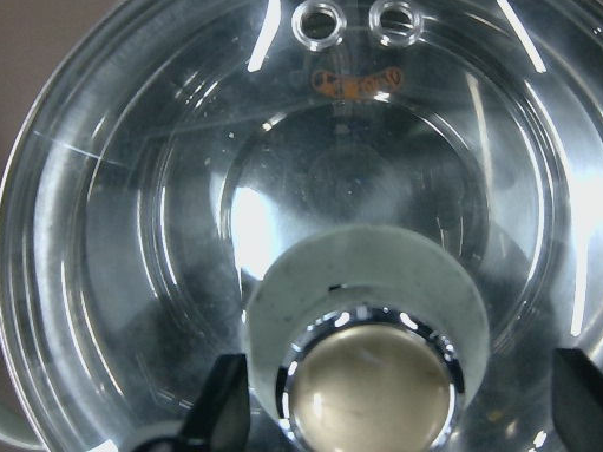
Which way should you move, and how far in each direction, so you point directly at the lid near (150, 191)?
Options: left 10.0 centimeters / up 3.9 centimeters | right 10.0 centimeters / up 3.9 centimeters | left 10.0 centimeters / down 3.9 centimeters | right 10.0 centimeters / down 3.9 centimeters
left 10.0 centimeters / up 3.9 centimeters
how far forward must the claw go to be level with the lid
Options: 3.8 centimeters | 7.8 centimeters | 15.9 centimeters
7.8 centimeters
